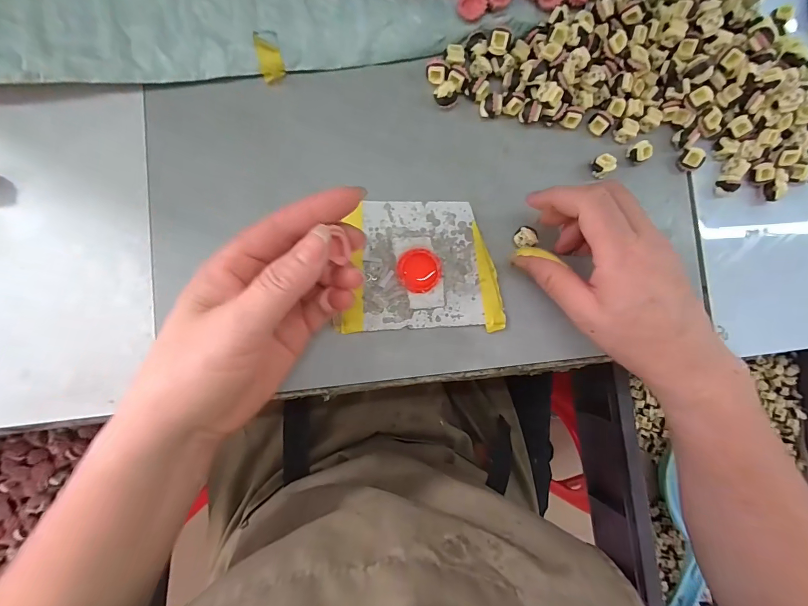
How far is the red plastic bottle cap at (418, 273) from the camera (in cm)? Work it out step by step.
Edges: (395, 270), (442, 270)
Physical size ≈ 3.2 cm
Apparent size = 442 − 395 = 47 px
Focal length ≈ 370 px
Depth = focal length × physical size / apparent size = 370 × 3.2 / 47 = 25.2 cm
